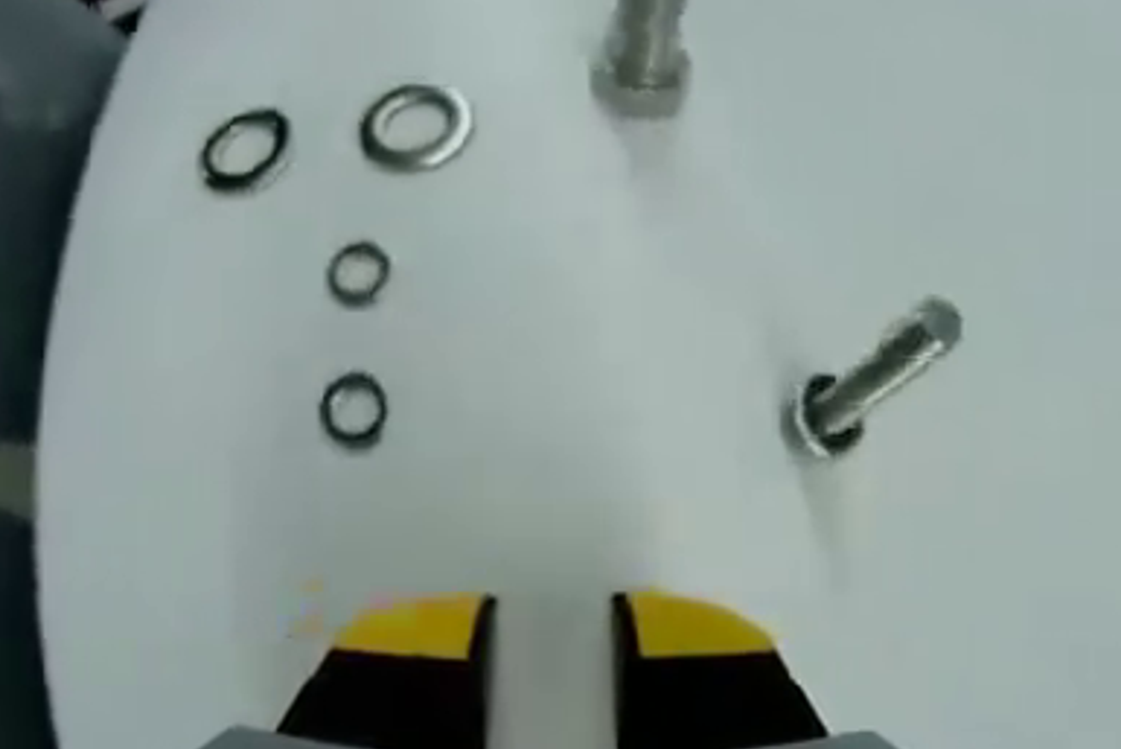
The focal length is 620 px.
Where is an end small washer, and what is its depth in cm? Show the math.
Location: (350, 386)
Edges: (338, 440), (370, 378)
Apparent size = √((370 - 338)² + (440 - 378)²) = 70 px
Actual size ≈ 1.7 cm
Distance = focal length × actual size / apparent size = 620 × 1.7 / 70 = 15.1 cm
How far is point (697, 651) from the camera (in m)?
0.081
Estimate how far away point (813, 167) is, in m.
0.175
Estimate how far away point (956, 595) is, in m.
0.119
